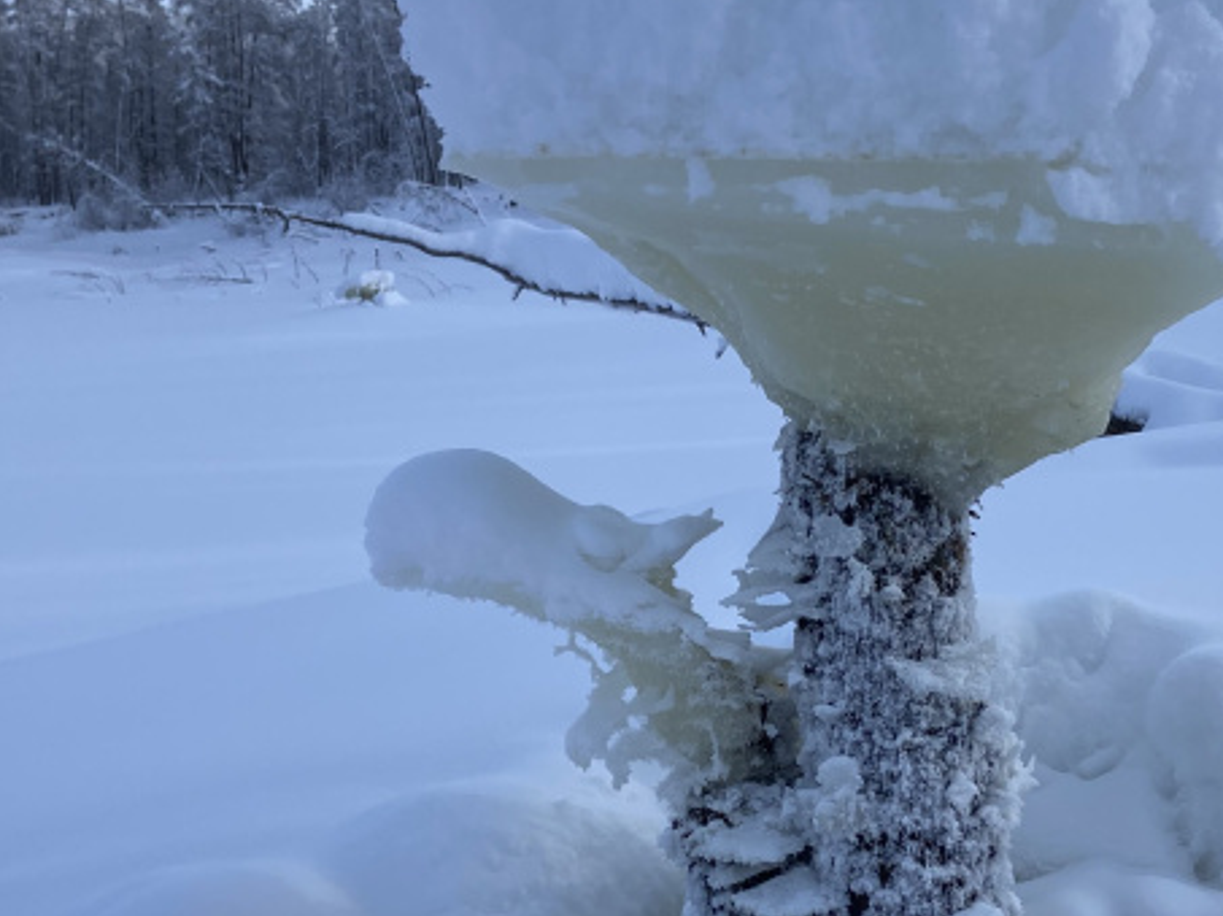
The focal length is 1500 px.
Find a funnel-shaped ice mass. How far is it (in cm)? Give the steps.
Pixel: (894, 295)
Opposite edges: (465, 166), (1146, 344)
Size in the image = √((1146 − 465)² + (344 − 166)²) = 704 px
Physical size ≈ 55.7 cm
Distance from the camera = focal length × physical size / size in the image = 1500 × 55.7 / 704 = 118.7 cm
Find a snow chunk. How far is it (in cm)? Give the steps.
Pixel: (525, 544)
Opposite edges: (371, 509), (689, 609)
Size in the image = √((689 − 371)² + (609 − 509)²) = 333 px
Physical size ≈ 32.3 cm
Distance from the camera = focal length × physical size / size in the image = 1500 × 32.3 / 333 = 145.5 cm
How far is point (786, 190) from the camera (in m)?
1.104
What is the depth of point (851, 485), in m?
1.351
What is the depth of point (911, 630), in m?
1.375
